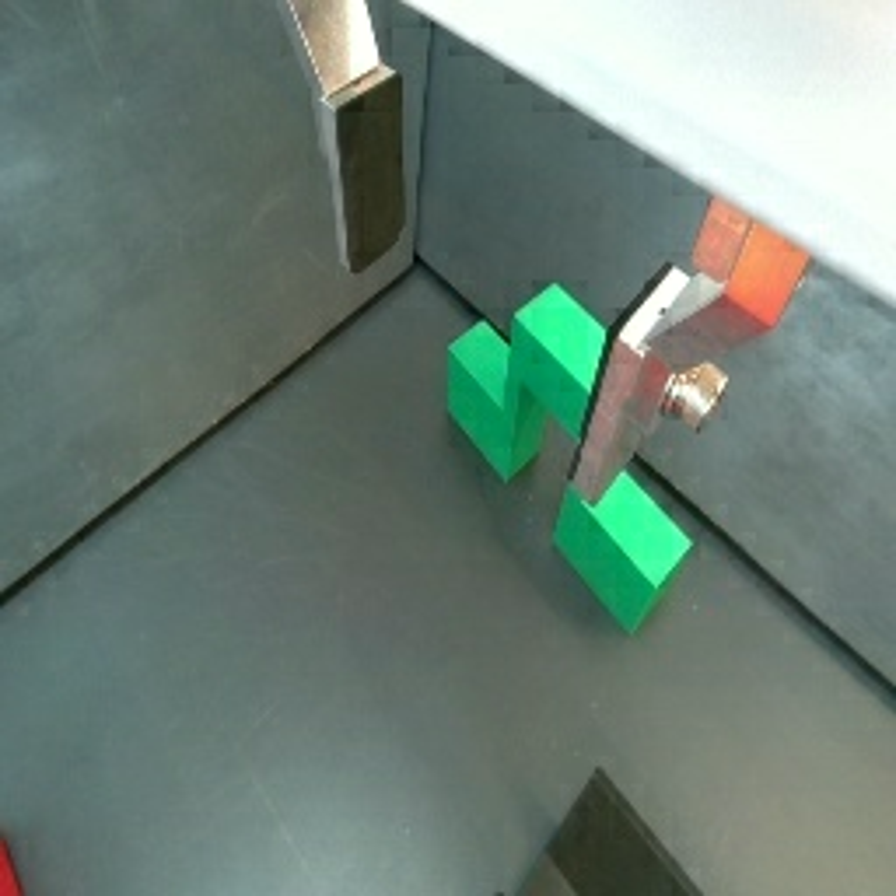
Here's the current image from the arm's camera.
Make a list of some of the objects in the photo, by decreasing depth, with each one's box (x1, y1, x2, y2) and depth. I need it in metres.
1. green block: [448, 322, 546, 483]; 0.327 m
2. green block: [553, 472, 693, 634]; 0.280 m
3. green block: [511, 287, 606, 438]; 0.266 m

